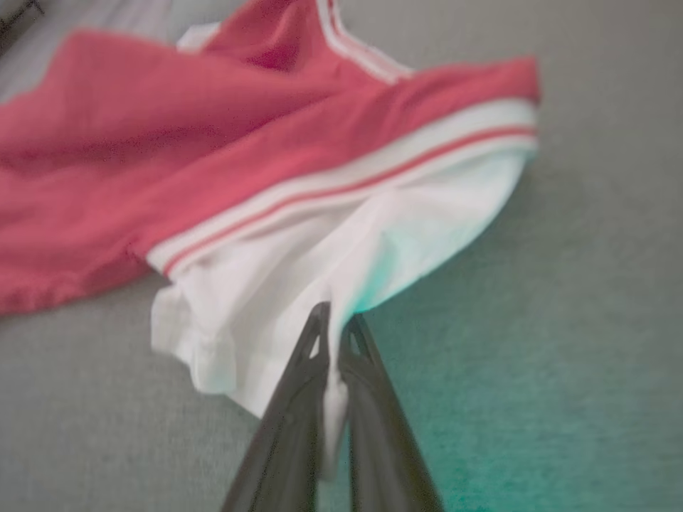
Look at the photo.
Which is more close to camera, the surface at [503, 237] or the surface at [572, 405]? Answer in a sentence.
Of the surface at [503, 237] and the surface at [572, 405], the camera is closer to the surface at [572, 405].
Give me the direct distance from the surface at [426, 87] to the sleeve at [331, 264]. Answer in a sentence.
A straight line from the surface at [426, 87] to the sleeve at [331, 264] would be 0.072 m long.
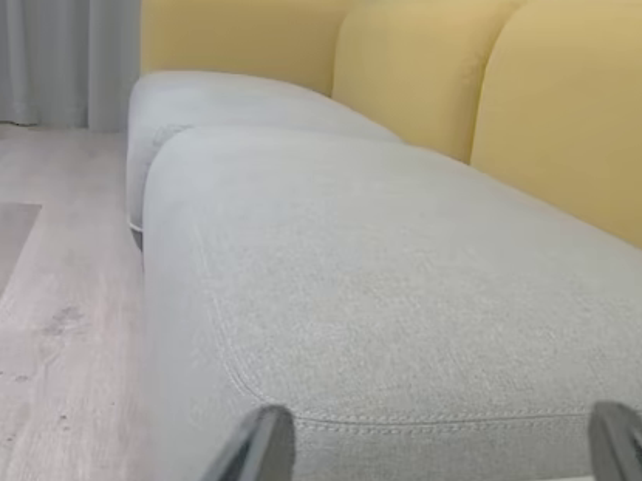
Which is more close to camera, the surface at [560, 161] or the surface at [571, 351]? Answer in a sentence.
Of the surface at [560, 161] and the surface at [571, 351], the camera is closer to the surface at [571, 351].
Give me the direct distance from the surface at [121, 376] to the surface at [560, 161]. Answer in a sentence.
A straight line from the surface at [121, 376] to the surface at [560, 161] would be 0.771 m long.
